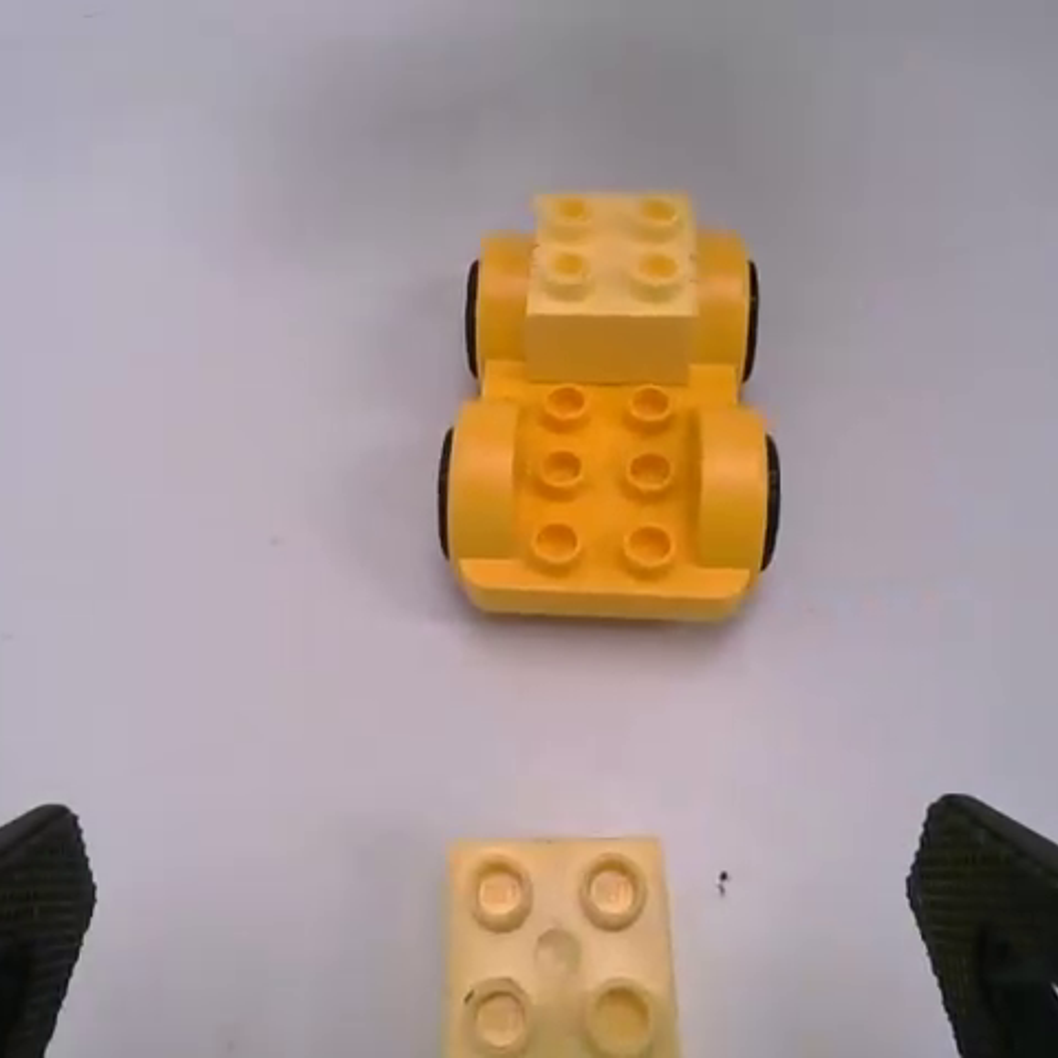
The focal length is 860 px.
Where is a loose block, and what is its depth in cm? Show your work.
Pixel: (560, 946)
Opposite edges: (446, 947), (671, 947)
Size in the image = 671 − 446 = 225 px
Actual size ≈ 3.1 cm
Depth = focal length × actual size ÷ size in the image = 860 × 3.1 ÷ 225 = 11.8 cm
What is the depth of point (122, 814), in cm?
15.6
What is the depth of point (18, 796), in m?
0.158
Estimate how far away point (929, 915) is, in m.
0.092
